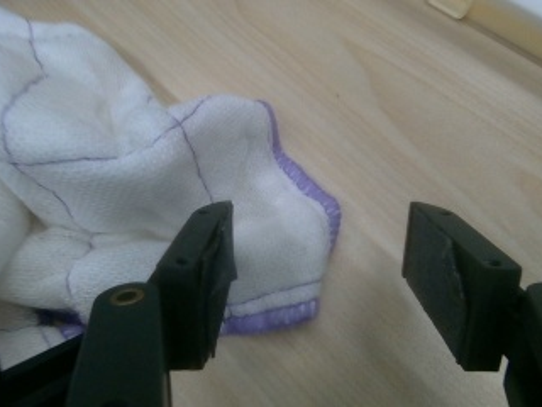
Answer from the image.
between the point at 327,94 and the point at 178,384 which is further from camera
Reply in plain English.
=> The point at 327,94, it's more distant.
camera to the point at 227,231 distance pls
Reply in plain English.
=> Roughly 9.1 cm.
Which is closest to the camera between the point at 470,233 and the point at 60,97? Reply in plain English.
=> The point at 470,233, it seems.
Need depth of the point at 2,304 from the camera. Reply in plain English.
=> About 10.1 cm from the camera.
